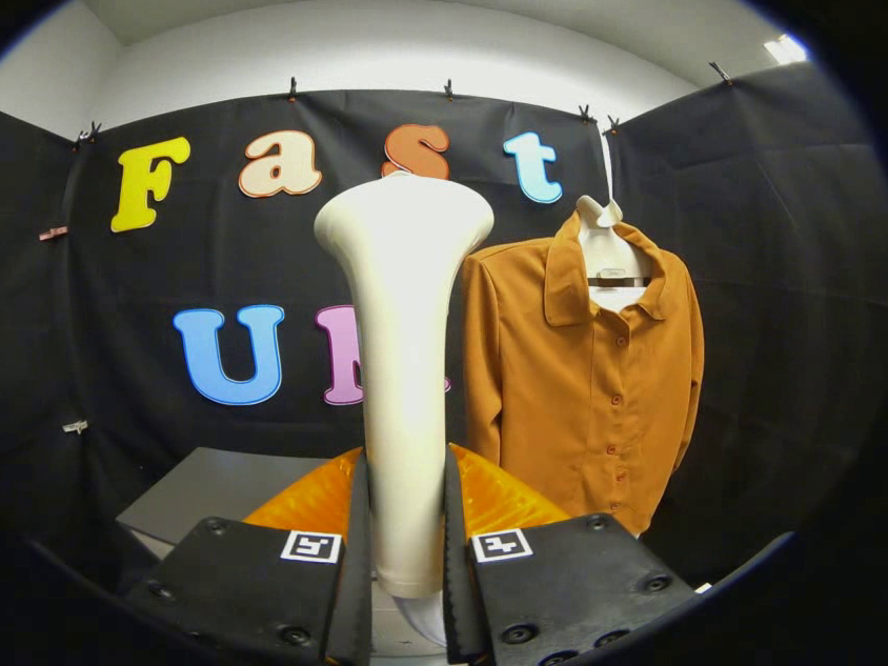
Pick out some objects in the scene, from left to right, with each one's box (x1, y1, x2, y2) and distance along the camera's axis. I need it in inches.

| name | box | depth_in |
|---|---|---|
| yellow letter F | [110, 137, 190, 233] | 28.6 |
| blue letter U | [173, 305, 285, 405] | 31.2 |
| purple letter | [316, 305, 364, 405] | 34.9 |
| orange button-up shirt | [461, 213, 704, 536] | 16.1 |
| white clothes hanger | [577, 196, 652, 311] | 16.9 |

